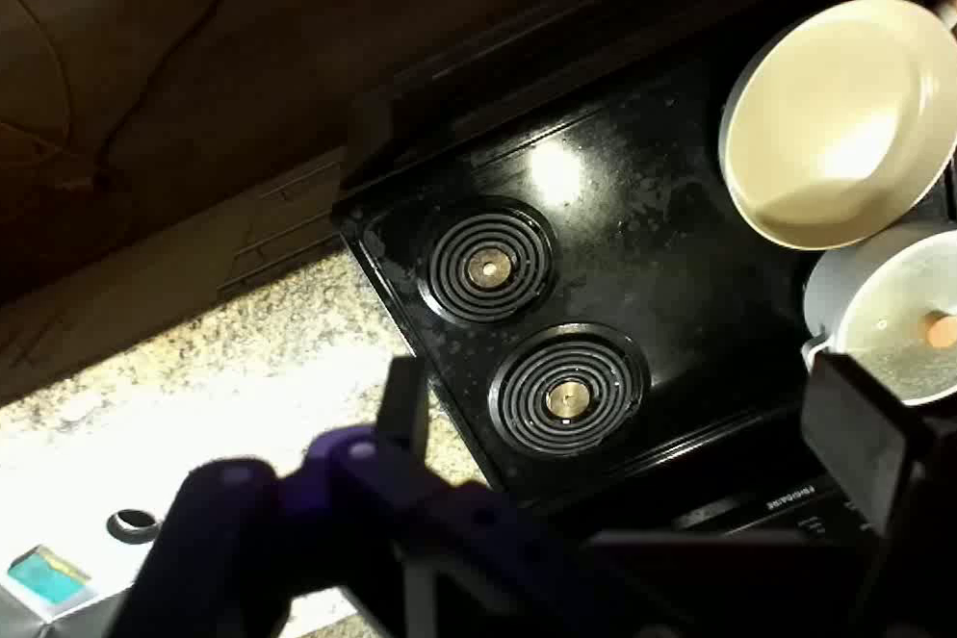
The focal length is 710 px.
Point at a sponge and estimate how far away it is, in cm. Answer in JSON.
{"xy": [47, 575], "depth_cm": 125.6}
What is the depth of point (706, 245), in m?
0.905
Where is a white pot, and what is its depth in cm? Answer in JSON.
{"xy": [828, 282], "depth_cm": 89.6}
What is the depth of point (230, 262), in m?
1.102
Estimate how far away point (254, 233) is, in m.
1.204
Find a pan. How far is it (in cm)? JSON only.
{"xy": [833, 93], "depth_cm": 83.6}
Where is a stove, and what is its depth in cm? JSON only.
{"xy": [687, 287], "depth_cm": 93.0}
